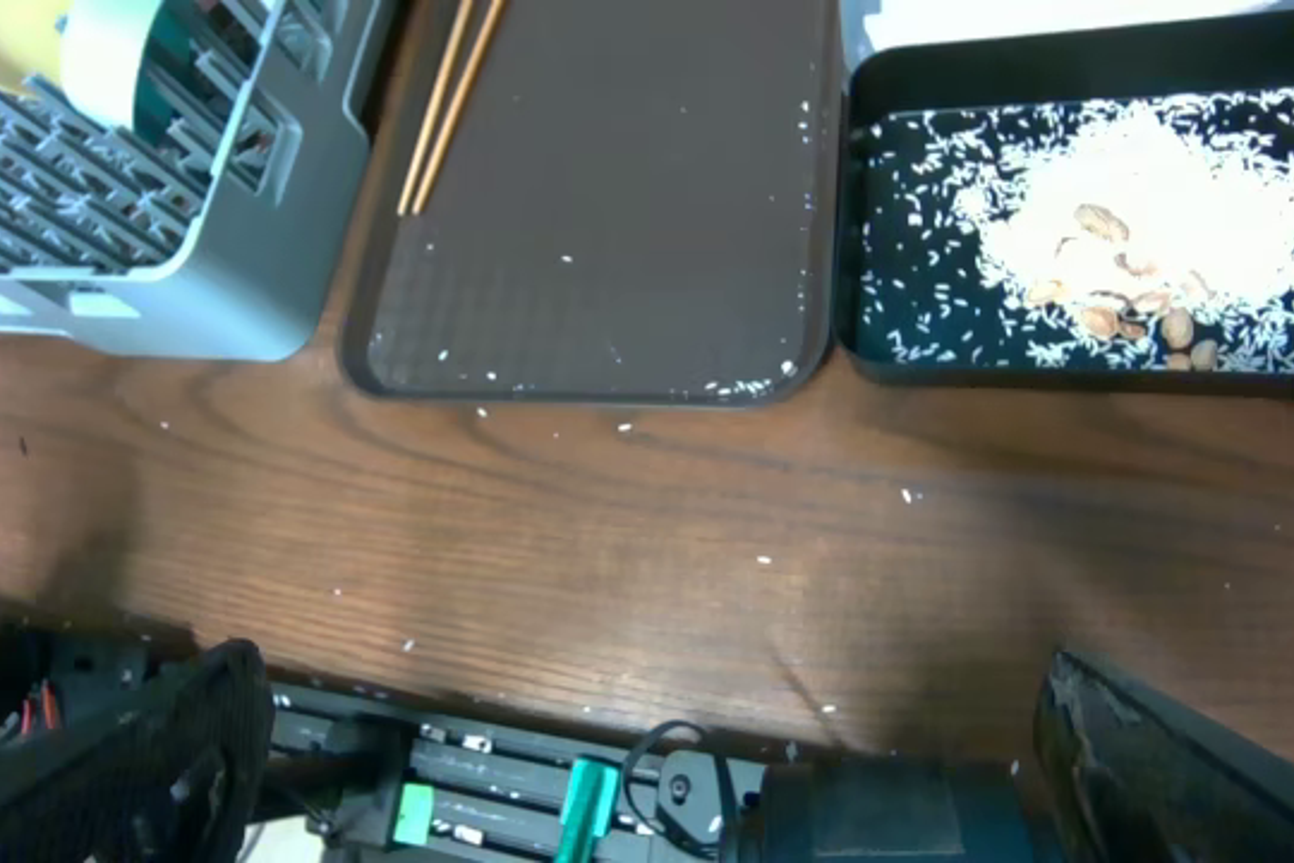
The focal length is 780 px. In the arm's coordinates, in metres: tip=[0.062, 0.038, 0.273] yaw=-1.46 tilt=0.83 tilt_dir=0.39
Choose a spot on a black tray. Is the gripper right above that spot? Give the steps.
Black tray: at (1010, 87)
Where the gripper would land: (824, 722)
Error right in the image ≈ 0.120 m
Error up in the image ≈ 0.319 m
Image right, in the arm's axes = (cos(yaw), sin(yaw)) = (cos(-1.46), sin(-1.46)) = (0.111, -0.994)
Image up, in the arm's axes = (-sin(yaw), cos(yaw)) = (0.994, 0.111)
Move = error right × image right + error up × image up = 0.120 × (0.111, -0.994) + 0.319 × (0.994, 0.111) = (0.330, -0.084) m
Goal = tip + move = (0.062, 0.038) + (0.330, -0.084) = (0.392, -0.046) m
Distance to move = √(0.330² + (-0.084)²) = 0.341 m
Lined up (within 0.02 m)? 0.341 ≥ 0.02, so no
